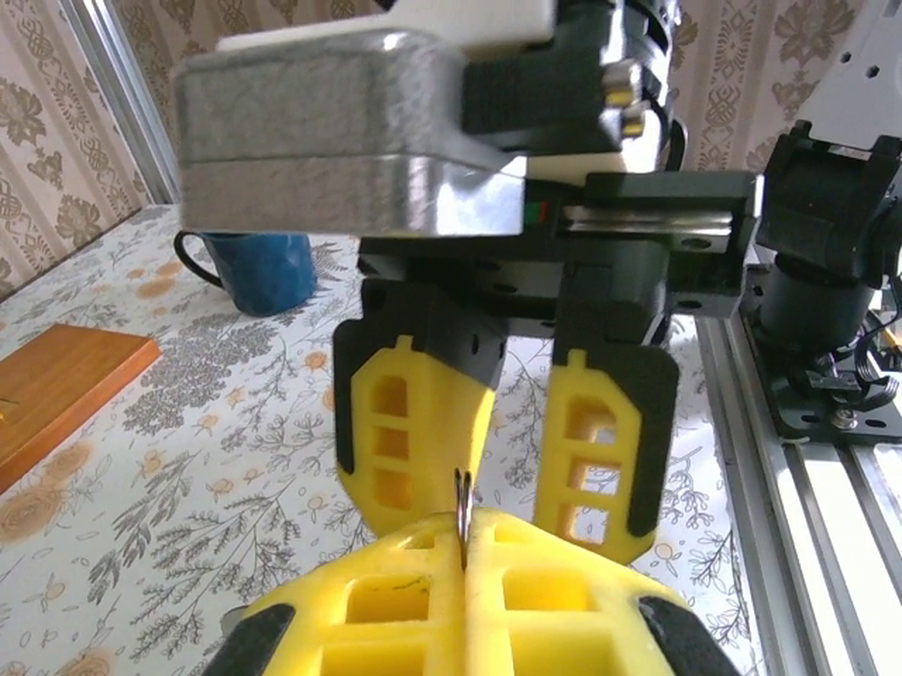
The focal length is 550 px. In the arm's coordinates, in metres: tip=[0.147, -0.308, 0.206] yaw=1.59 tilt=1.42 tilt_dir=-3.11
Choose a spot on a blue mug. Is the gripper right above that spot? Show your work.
Blue mug: at (268, 273)
Going straight down, the gripper lands at: (466, 539)
Gap right in the picture ≈ -0.183 m
Gap up in the picture ≈ 0.371 m
Picture right, in the arm's axes = (cos(yaw), sin(yaw)) = (cos(1.59), sin(1.59)) = (-0.019, 1.000)
Picture up, in the arm's axes = (-sin(yaw), cos(yaw)) = (-1.000, -0.019)
Move = gap right · picture right + gap up · picture up = -0.183 · (-0.019, 1.000) + 0.371 · (-1.000, -0.019) = (-0.368, -0.190) m
Target = tip + move = (0.147, -0.308) + (-0.368, -0.190) = (-0.221, -0.498) m
Distance to move = √((-0.368)² + (-0.190)²) = 0.414 m
Lined up (within 0.02 m)? 0.414 ≥ 0.02, so no
